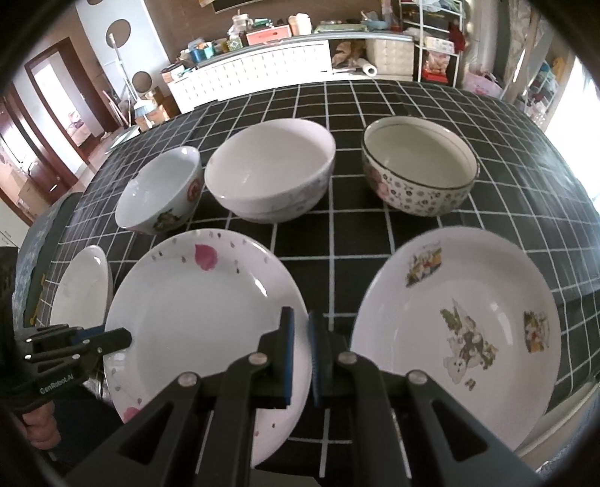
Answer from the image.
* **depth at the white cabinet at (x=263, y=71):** 117.0 centimetres.
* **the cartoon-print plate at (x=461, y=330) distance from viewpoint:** 13.3 centimetres.
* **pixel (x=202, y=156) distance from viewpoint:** 30.2 centimetres.
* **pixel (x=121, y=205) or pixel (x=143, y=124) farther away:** Pixel (x=143, y=124).
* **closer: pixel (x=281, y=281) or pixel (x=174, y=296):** Pixel (x=281, y=281).
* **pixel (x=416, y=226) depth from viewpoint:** 18.8 centimetres.
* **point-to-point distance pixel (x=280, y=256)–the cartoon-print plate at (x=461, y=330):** 16.0 centimetres.
